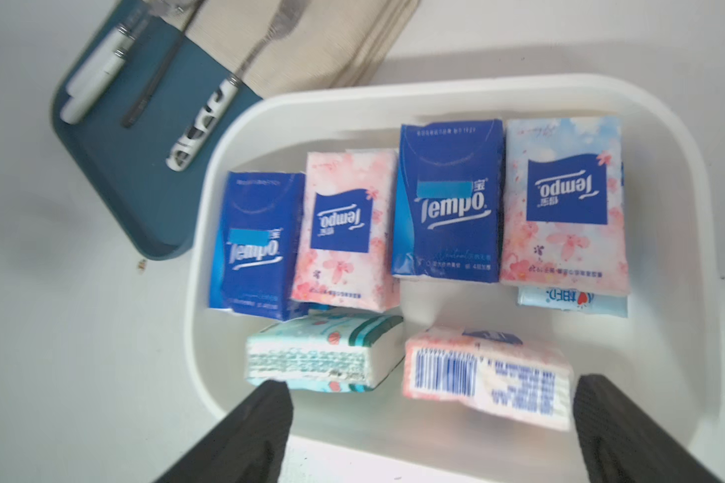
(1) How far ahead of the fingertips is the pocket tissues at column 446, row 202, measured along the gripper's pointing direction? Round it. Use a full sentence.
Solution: The pocket tissues at column 446, row 202 lies ahead of the gripper tips, along the gripper axis, by 0.08 m.
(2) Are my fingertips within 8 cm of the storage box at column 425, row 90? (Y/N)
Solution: N
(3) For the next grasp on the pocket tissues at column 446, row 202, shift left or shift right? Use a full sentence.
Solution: Relative to the end effector, the pocket tissues at column 446, row 202 falls on the right.
